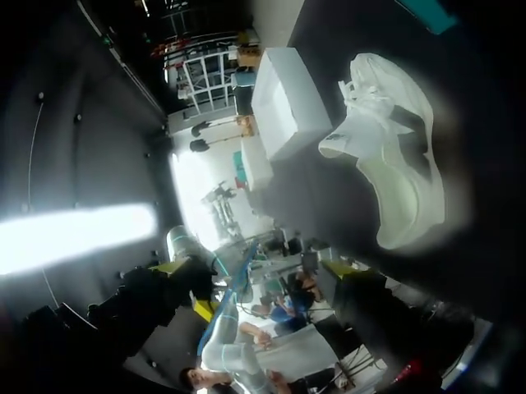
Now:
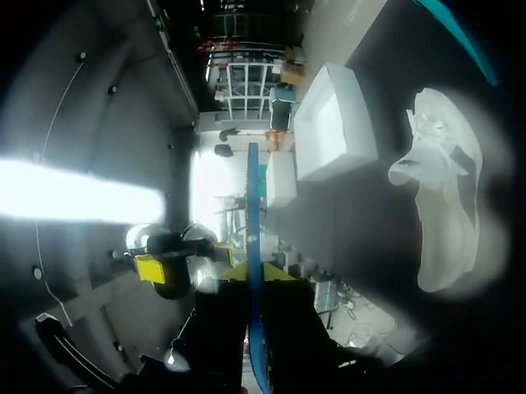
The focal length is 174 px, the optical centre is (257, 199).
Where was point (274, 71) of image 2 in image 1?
[230, 57]
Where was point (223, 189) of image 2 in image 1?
[208, 183]
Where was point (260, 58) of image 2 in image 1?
[214, 49]
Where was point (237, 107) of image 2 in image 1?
[202, 100]
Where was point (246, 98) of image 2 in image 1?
[208, 89]
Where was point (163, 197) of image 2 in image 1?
[152, 207]
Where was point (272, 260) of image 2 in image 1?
[272, 239]
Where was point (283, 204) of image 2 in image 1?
[264, 185]
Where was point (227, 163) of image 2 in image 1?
[205, 157]
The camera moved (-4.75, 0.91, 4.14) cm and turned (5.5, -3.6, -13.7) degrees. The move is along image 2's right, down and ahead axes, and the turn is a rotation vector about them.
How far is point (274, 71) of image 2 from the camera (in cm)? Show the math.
In image 1: (230, 57)
Lens distortion: too large to triangulate
Estimated depth ≈ 264.1 cm
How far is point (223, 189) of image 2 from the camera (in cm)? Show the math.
In image 1: (208, 183)
Lens distortion: small
Corrected for the turn = (208, 183) rotated by (-5.5, 3.6, 13.7) degrees = (223, 190)
Disparity in y = 190 - 189 = 1 px, too small to triangulate
Estimated depth ≈ 461.0 cm
